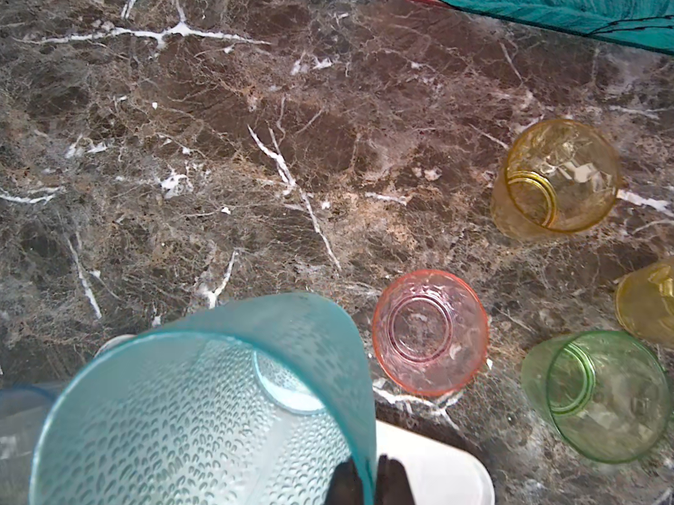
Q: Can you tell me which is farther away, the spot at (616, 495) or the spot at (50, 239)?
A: The spot at (50, 239) sits farther back.
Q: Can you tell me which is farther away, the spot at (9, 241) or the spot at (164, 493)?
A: The spot at (9, 241) sits farther back.
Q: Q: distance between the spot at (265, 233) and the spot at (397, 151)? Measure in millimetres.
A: My estimate is 152 millimetres.
